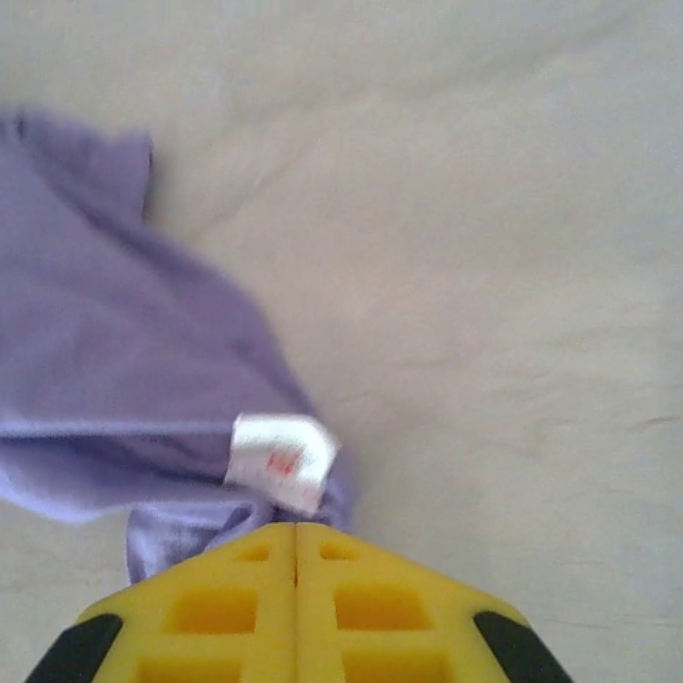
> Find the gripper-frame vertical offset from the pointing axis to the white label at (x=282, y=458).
down 3.7 cm
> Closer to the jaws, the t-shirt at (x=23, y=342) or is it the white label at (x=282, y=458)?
the white label
